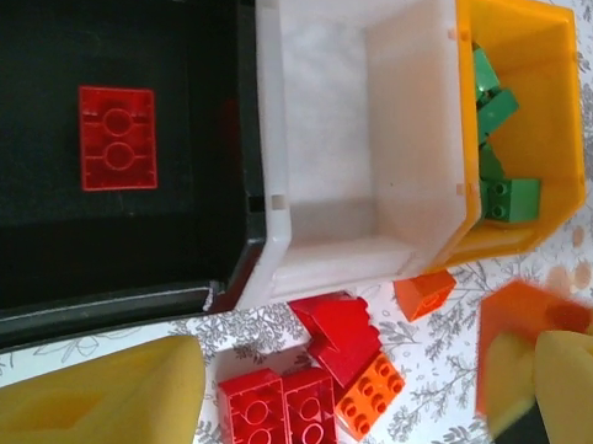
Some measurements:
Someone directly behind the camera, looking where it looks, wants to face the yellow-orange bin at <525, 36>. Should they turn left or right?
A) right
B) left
A

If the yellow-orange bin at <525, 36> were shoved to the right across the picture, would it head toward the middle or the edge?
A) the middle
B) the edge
B

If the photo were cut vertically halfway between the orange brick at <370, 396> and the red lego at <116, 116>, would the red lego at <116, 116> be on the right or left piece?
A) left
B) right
A

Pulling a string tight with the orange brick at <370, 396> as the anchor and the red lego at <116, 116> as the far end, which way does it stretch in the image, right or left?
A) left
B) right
A

